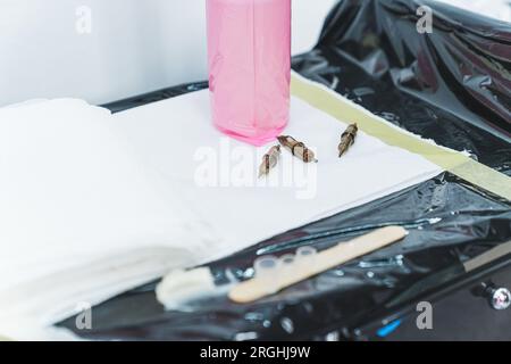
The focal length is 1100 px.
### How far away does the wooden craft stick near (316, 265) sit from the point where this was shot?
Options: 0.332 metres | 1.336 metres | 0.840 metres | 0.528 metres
0.840 metres

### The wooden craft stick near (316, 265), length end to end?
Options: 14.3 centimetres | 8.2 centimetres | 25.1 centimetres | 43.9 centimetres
14.3 centimetres

